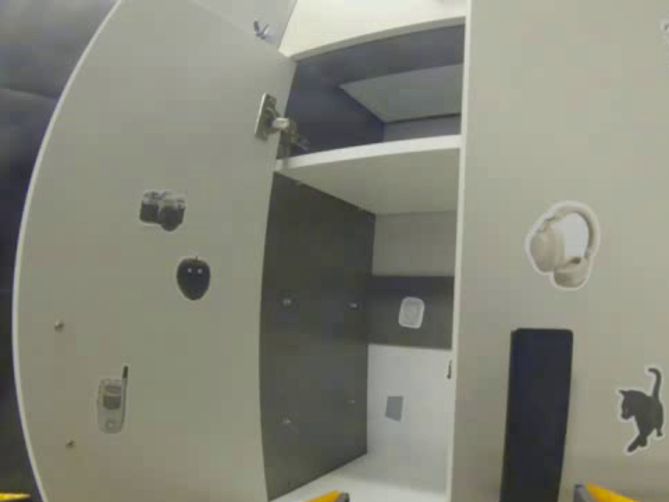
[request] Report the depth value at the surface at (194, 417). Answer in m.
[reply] About 0.366 m from the camera.
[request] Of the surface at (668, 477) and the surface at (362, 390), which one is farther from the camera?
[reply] I'd go with the surface at (362, 390).
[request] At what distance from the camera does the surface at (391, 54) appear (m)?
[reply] 0.476 m, roughly.
